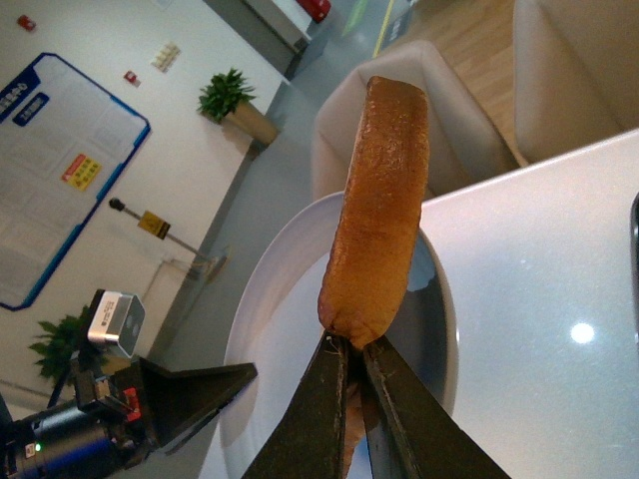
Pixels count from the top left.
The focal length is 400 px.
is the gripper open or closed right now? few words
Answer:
Closed on the bread
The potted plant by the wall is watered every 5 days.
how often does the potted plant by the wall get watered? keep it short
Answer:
Every 5 days
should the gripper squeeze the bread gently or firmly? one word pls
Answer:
Gently
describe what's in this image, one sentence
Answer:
A dark gripper holds a long brown piece of bread over a pale round plate on a white table, with chairs, potted plants and a wall board in the background.
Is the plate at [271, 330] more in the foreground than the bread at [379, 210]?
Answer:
No
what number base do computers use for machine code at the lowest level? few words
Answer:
Base 2 (binary)
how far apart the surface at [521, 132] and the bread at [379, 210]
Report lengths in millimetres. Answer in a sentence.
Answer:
The distance is about 600 millimetres.
